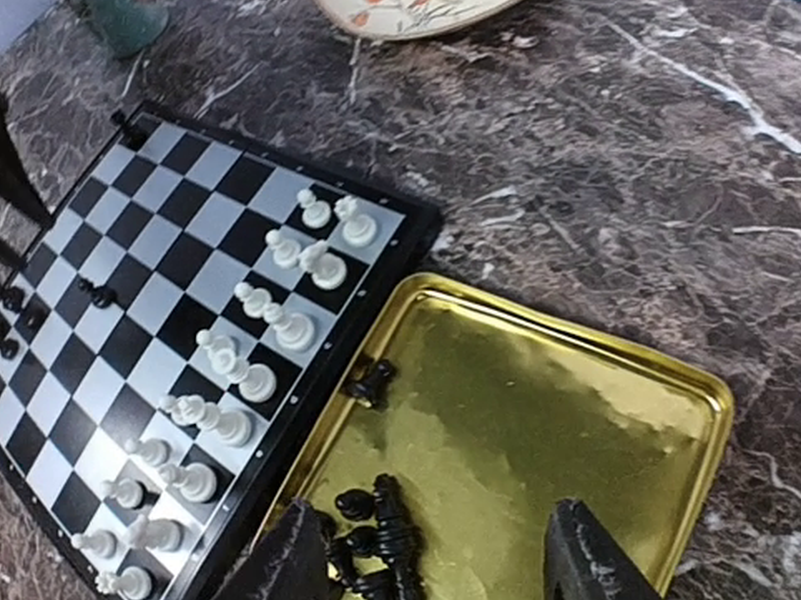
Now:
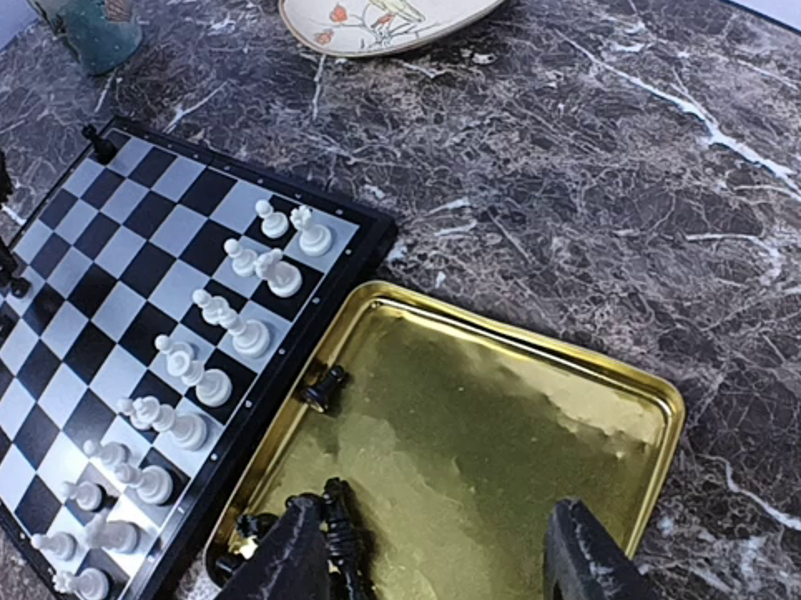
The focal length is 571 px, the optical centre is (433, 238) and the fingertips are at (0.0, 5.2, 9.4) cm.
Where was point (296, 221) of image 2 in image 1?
[341, 212]
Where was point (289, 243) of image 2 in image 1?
[332, 233]
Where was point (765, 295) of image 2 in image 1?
out of view
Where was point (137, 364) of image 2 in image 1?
[176, 358]
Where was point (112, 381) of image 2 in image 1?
[150, 376]
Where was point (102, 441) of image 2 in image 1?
[141, 437]
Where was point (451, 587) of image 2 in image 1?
[501, 583]
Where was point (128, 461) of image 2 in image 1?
[170, 458]
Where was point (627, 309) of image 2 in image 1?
[675, 303]
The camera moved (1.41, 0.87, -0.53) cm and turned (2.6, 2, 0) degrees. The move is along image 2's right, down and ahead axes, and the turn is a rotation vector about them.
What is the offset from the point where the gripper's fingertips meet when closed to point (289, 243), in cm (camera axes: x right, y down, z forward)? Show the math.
Same point in image 1: (332, 233)
Lens distortion: too large to triangulate
Depth by eye ≈ 31.0 cm
Right of the camera ≈ -8.0 cm
Down from the camera ≈ 0.3 cm
Offset = (right, down, depth) - fingertips = (-8.0, 0.3, 31.0) - (0.0, 5.2, 9.4) = (-8.0, -4.9, 21.6) cm
Between the fingers? no
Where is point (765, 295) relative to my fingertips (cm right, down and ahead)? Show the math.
Same point in image 1: out of view, so can't triangulate
Depth by eye ≈ 26.1 cm
Right of the camera ≈ 17.2 cm
Down from the camera ≈ 2.9 cm
Offset = (right, down, depth) - fingertips = (17.2, 2.9, 26.1) - (0.0, 5.2, 9.4) = (17.2, -2.3, 16.7) cm
Between the fingers? no
